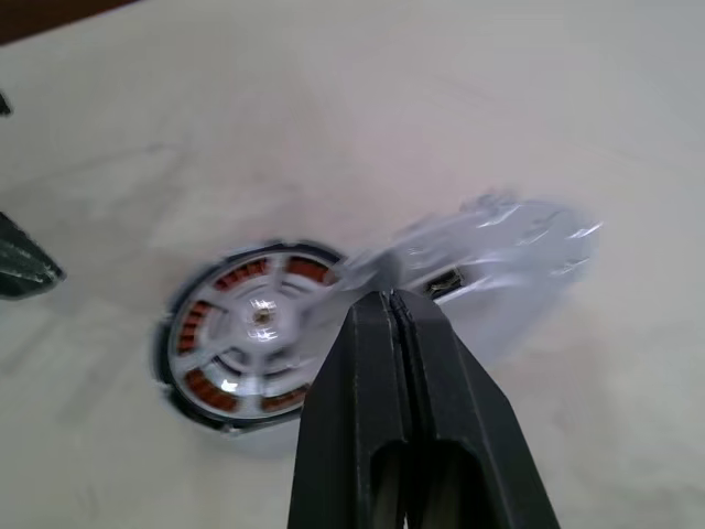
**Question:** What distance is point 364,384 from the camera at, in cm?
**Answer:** 6.3 cm

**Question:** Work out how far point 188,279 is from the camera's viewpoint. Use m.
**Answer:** 0.219 m

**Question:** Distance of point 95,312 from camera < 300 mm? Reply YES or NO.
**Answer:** YES

